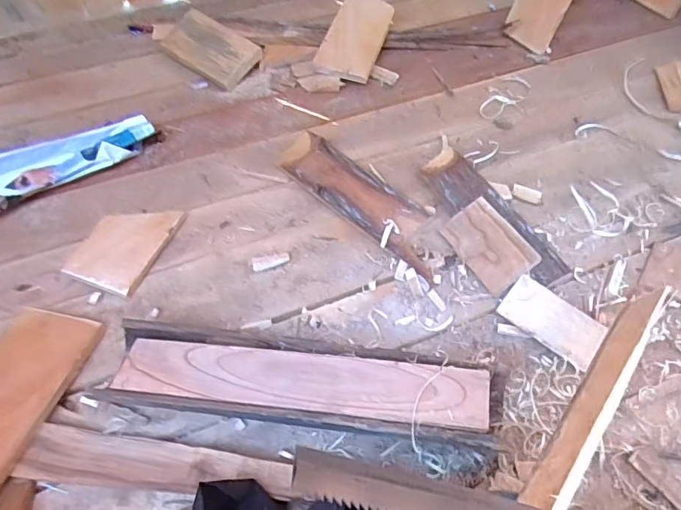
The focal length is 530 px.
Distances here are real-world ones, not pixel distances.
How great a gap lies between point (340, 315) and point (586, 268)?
32.9cm

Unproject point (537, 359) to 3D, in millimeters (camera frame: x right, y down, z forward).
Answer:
(233, 123, 606)

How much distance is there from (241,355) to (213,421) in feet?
0.290

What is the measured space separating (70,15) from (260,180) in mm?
525

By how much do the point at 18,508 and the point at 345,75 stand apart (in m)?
0.727

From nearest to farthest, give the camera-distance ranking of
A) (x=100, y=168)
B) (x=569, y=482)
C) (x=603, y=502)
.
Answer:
(x=569, y=482) < (x=603, y=502) < (x=100, y=168)

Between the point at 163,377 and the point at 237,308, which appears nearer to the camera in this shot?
the point at 163,377

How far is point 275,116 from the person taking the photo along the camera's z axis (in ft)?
2.835

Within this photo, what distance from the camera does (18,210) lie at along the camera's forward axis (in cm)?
74.9

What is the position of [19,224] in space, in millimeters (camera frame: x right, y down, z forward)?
(-431, -42, 745)

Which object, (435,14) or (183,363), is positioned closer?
(183,363)

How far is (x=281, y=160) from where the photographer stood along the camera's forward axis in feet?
2.603

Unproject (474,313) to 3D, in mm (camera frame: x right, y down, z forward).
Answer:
(167, 73, 646)

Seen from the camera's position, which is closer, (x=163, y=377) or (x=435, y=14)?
(x=163, y=377)

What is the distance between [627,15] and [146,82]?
3.040 ft

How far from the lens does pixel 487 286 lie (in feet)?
2.163

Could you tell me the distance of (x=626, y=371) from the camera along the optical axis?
0.386 meters

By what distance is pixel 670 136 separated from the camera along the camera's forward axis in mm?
805

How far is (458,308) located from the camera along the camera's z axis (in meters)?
0.650

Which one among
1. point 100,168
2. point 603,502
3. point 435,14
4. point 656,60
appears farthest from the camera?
point 435,14

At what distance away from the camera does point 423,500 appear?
0.297m

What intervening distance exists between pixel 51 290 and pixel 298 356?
1.151 feet

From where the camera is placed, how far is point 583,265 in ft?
2.204
